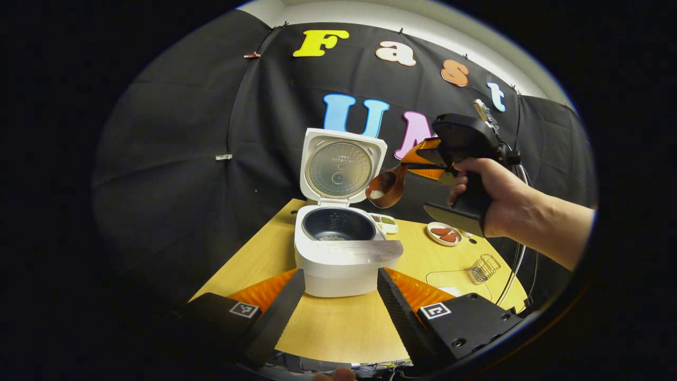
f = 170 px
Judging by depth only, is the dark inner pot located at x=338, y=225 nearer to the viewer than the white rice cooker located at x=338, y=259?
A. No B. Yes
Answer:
A
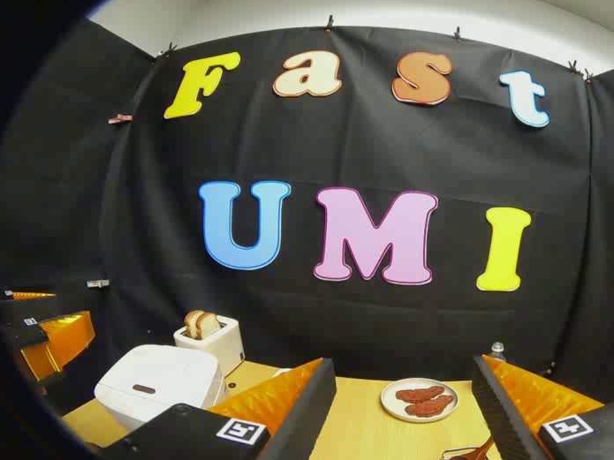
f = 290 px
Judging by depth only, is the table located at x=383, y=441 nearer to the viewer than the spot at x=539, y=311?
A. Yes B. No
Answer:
A
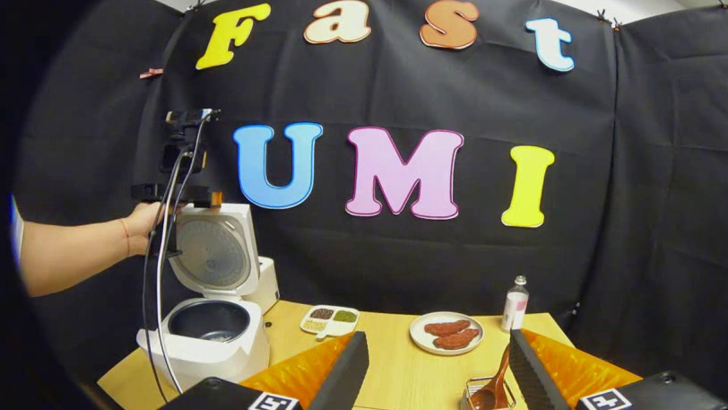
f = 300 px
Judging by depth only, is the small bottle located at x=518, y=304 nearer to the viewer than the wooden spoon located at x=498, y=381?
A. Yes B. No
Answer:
B
